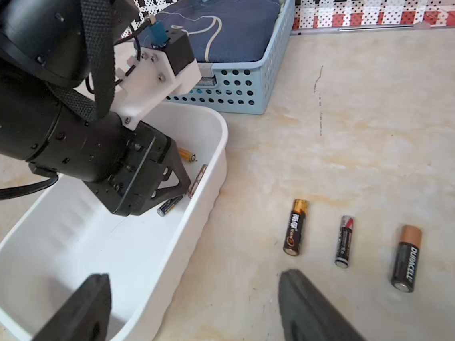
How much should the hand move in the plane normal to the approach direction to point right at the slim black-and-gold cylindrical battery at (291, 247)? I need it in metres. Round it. 0.09 m to the right, then 0.10 m down
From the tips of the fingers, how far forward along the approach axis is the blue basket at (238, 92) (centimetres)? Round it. 29 cm
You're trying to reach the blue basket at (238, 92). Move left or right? Right
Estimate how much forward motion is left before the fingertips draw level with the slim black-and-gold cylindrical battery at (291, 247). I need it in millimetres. 112 mm
